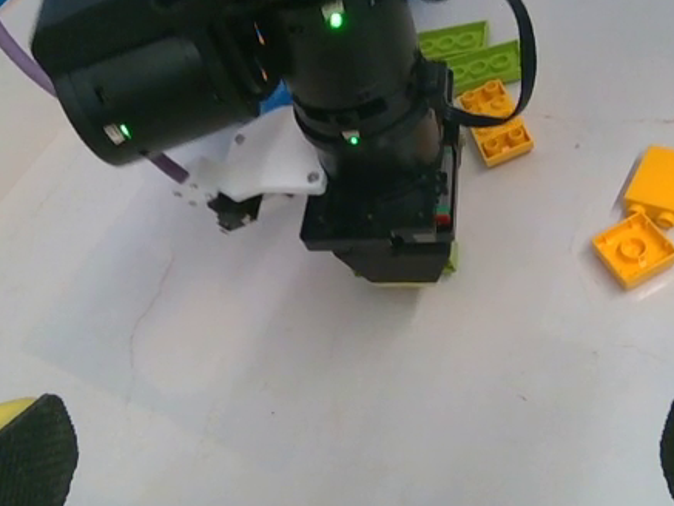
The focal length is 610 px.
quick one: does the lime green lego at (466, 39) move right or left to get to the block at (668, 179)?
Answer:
Right
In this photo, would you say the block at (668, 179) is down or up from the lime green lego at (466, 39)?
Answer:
Down
